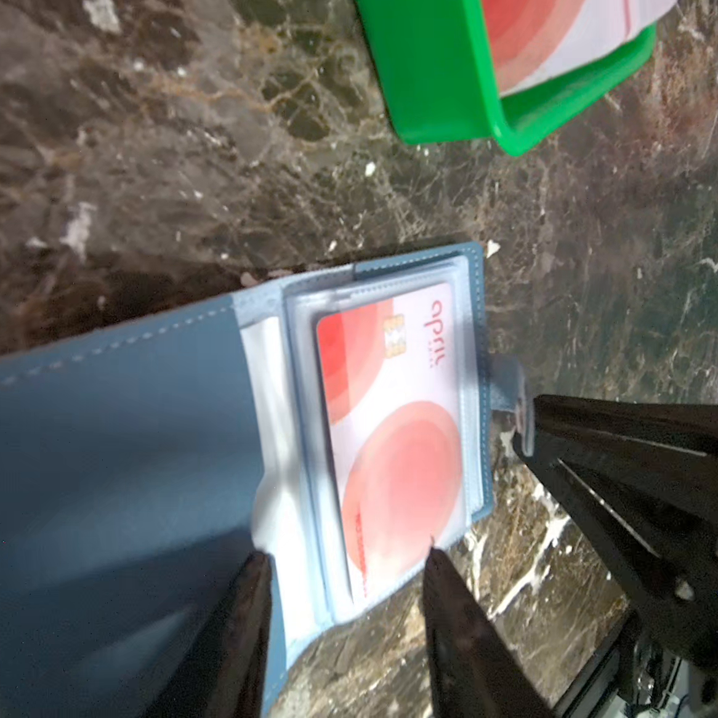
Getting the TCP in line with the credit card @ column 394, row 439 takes 1.5 cm to the right and 0.7 cm up.
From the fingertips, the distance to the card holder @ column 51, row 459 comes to 6.4 cm.
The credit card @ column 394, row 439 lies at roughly 12.3 cm from the camera.
